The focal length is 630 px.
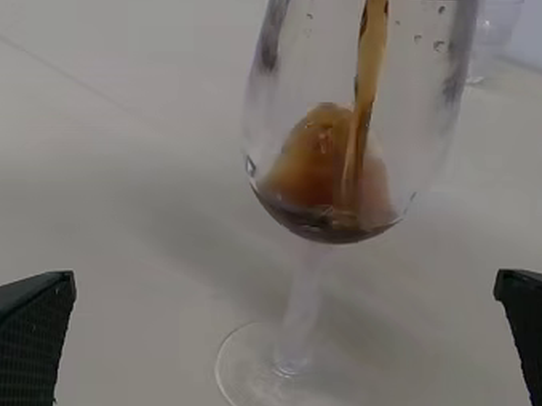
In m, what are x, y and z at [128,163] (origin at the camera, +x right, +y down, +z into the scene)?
(-0.099, -0.027, 0.432)

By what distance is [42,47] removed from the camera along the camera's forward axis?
1.914 feet

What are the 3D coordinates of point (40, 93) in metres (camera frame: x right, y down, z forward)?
(-0.188, -0.089, 0.504)

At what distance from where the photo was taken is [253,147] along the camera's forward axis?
0.704 feet

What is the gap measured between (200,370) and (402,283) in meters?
0.134

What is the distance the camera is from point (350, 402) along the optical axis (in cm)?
28.9

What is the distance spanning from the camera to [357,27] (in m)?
0.175

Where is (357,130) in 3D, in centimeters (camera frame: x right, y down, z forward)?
(2.5, -2.2, 19.2)

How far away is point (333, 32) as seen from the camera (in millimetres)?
178

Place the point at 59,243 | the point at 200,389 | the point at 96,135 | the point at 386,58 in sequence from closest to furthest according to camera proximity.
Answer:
the point at 386,58, the point at 200,389, the point at 59,243, the point at 96,135

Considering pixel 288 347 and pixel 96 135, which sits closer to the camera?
pixel 288 347

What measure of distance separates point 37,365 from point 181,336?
0.227 meters

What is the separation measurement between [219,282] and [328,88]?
179 mm

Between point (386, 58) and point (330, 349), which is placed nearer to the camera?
point (386, 58)

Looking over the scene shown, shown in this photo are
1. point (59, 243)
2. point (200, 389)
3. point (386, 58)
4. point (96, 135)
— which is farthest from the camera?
point (96, 135)

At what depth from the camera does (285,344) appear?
28.8 cm

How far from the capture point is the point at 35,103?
19.26 inches

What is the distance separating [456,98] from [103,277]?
8.20 inches

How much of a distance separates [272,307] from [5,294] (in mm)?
254

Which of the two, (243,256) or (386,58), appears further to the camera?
(243,256)

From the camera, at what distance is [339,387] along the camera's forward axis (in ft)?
0.966

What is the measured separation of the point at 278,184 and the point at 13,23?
1.712 ft

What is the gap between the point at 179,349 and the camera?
0.298 meters
